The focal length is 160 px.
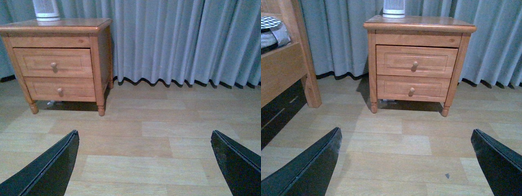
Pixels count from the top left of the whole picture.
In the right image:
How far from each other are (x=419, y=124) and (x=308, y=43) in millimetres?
689

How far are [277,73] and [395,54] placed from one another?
0.479 meters

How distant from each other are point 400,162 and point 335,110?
0.514m

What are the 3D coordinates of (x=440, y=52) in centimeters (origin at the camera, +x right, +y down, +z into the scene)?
(21.7, -20.9, 71.5)

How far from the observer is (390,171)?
62.5 cm

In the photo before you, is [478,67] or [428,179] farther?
[478,67]

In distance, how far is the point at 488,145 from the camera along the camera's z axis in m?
0.085

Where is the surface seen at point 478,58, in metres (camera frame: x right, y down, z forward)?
(0.594, -0.285, 1.095)

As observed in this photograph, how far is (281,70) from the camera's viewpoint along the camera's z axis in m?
0.638

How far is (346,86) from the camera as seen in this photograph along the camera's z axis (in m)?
1.207

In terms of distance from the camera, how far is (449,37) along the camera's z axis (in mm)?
677

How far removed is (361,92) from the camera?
115.1 centimetres

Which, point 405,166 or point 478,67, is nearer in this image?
point 405,166

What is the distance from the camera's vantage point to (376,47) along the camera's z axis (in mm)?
727

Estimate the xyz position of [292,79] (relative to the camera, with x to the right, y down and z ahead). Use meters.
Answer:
(-0.429, -0.093, 0.701)

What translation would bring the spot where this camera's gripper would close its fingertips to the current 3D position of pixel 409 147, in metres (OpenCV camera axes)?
(0.071, 0.191, 0.625)

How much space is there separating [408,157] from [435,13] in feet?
2.635

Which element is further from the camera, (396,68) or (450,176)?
(396,68)

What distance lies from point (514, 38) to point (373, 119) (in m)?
1.014

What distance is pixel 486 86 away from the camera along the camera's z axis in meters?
1.256

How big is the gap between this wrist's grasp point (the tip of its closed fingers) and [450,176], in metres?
0.610

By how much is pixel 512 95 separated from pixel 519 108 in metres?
0.178

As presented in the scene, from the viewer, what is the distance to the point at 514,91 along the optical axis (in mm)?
1206

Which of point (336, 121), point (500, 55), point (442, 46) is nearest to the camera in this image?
point (442, 46)

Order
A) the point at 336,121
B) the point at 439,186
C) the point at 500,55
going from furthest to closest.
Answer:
the point at 500,55 > the point at 336,121 > the point at 439,186

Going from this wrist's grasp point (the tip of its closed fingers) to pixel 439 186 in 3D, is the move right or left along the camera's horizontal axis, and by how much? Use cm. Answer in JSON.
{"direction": "right", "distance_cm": 16.4}

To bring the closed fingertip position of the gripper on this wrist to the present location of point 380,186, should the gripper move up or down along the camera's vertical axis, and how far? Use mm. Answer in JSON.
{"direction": "down", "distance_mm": 284}
